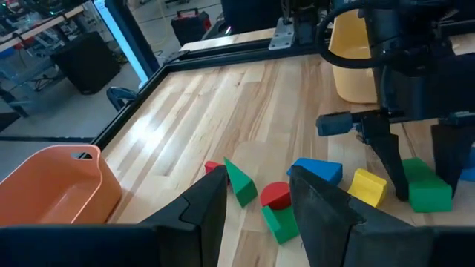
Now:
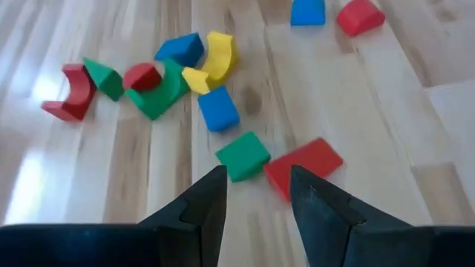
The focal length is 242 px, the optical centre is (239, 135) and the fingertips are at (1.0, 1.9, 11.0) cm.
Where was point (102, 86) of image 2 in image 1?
[238, 193]
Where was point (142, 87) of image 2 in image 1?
[276, 207]
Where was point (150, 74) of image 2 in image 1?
[287, 197]
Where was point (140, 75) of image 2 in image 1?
[278, 196]
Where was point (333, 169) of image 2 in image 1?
out of view
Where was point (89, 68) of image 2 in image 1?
[229, 172]
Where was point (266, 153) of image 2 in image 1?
out of view
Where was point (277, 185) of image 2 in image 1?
out of view
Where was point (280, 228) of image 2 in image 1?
out of view
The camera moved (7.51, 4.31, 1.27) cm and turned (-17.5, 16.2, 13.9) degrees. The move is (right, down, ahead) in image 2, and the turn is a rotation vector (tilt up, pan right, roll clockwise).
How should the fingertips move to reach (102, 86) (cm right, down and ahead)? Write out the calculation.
Same point in image 1: (238, 193)
Lens distortion: small
With the camera's turn undone = (238, 193) rotated by (17.5, -16.2, -13.9) degrees = (174, 126)
Shift in x = 174 - 102 = 72 px
Pixels from centre = 174 - 239 = -65 px
Depth = (focal length * move right - pixels from centre * move ahead) / shift = (242 * 7.51 - (-65) * 1.27) / 72 = (1817.42 - (-82.55)) / 72 = 1899.97 / 72 = 26.4 cm
Right of the camera ≈ -15.1 cm
Down from the camera ≈ -5.5 cm
Offset = (right, down, depth) - fingertips = (-15.1, -5.5, 26.4) - (1.0, 1.9, 11.0) = (-16.1, -7.4, 15.4) cm
If I closed now, would that point be between the fingertips? no
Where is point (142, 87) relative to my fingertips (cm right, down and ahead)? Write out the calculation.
Same point in image 1: (276, 207)
Lens distortion: small
With the camera's turn undone = (276, 207) rotated by (17.5, -16.2, -13.9) degrees = (214, 129)
Shift in x = 214 - 142 = 72 px
Pixels from centre = 214 - 239 = -25 px
Depth = (focal length * move right - pixels from centre * move ahead) / shift = (242 * 7.51 - (-25) * 1.27) / 72 = (1817.42 - (-31.75)) / 72 = 1849.17 / 72 = 25.7 cm
Right of the camera = (x - centre x) * depth / focal length = (142 - 239) * 25.7 / 242 = -10.3 cm
Down from the camera = (y - centre y) * depth / focal length = (87 - 135) * 25.7 / 242 = -5.1 cm
Offset = (right, down, depth) - fingertips = (-10.3, -5.1, 25.7) - (1.0, 1.9, 11.0) = (-11.3, -7.0, 14.7) cm
If I closed now, would that point be between the fingertips? no
